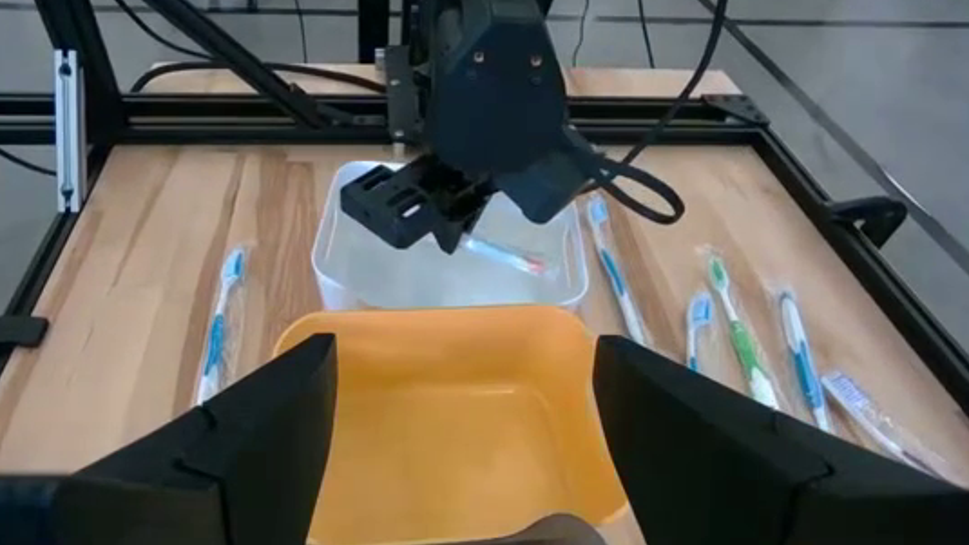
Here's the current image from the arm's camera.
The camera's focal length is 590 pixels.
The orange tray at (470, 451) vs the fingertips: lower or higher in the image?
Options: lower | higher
lower
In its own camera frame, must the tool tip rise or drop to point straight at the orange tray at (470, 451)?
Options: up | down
down
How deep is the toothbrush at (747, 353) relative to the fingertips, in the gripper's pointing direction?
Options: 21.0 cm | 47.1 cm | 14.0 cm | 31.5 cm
31.5 cm
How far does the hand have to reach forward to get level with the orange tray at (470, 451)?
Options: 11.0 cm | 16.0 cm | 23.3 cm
23.3 cm
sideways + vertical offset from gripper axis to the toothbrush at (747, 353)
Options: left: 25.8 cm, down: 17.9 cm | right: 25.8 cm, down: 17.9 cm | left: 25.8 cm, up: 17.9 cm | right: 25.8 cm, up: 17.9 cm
right: 25.8 cm, down: 17.9 cm
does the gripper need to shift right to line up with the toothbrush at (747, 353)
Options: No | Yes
Yes
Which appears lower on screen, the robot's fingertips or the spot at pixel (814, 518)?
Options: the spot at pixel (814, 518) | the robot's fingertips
the spot at pixel (814, 518)
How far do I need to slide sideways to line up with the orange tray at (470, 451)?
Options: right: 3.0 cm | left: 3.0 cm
right: 3.0 cm
